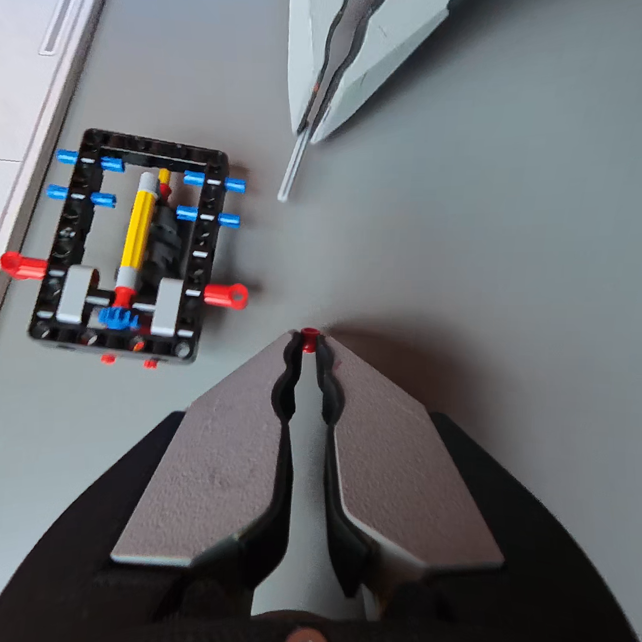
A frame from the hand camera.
quick check: the spot at <618, 218> or the spot at <184, 91> closer to cam?
The spot at <618, 218>
what is distance of the spot at <59, 321> to the camera
Roughly is fine.
14 cm
Any idea how far the spot at <547, 96> is from the spot at <18, 226>? Roughly is fine.
25 cm
Please tell me the depth of the spot at <547, 96> as seen from the camera. Roughly is fine.
20 cm
